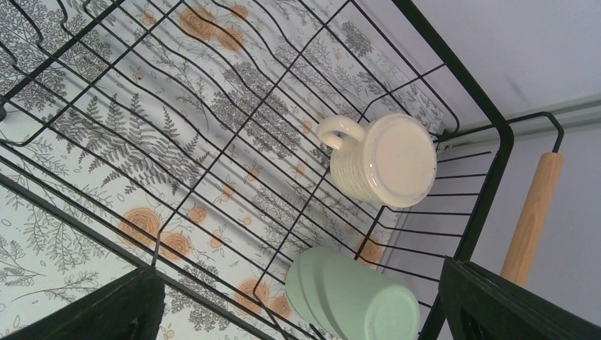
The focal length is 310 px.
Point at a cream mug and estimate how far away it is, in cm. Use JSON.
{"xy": [383, 161], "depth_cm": 31.7}
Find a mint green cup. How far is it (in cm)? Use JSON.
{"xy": [354, 302], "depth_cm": 25.6}
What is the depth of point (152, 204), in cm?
31.9
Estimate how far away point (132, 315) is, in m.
0.080
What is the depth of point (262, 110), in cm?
38.0
